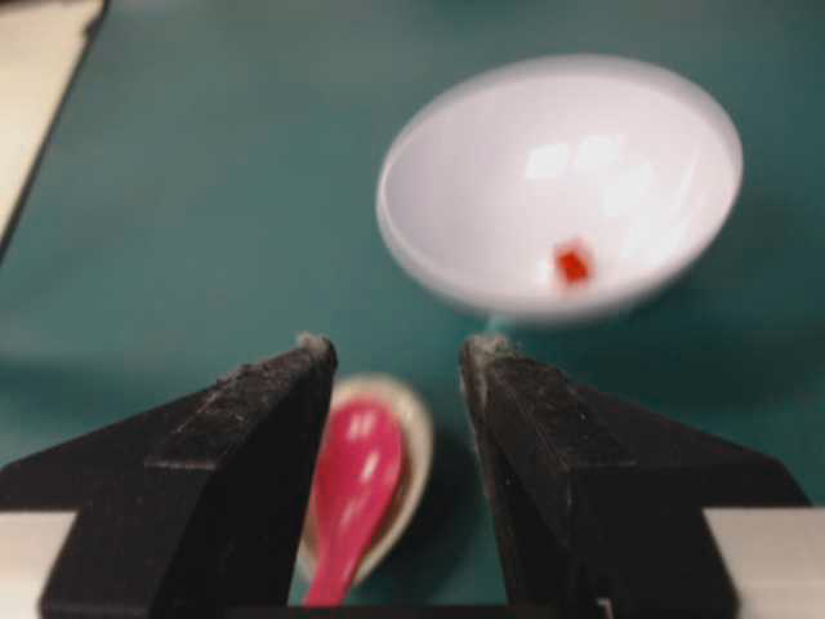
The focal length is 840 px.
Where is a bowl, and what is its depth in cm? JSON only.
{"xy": [606, 157], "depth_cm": 41.0}
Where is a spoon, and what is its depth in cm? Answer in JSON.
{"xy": [362, 451], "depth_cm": 32.9}
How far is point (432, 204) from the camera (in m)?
0.380
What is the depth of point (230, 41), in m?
0.611
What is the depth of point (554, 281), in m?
0.374
